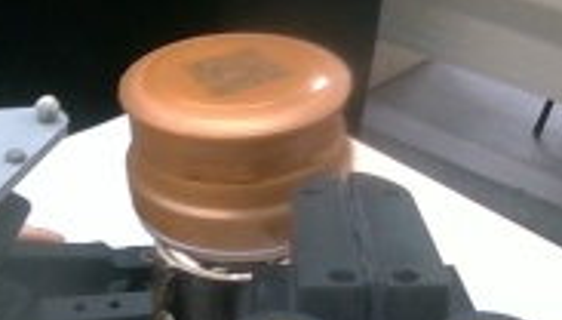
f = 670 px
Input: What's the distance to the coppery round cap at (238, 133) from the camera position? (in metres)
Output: ~0.12 metres
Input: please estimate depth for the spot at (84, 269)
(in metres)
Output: ~0.18 metres
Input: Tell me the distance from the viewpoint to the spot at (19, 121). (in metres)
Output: ~0.13 metres
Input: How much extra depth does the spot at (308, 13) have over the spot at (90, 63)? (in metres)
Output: ~0.31 metres
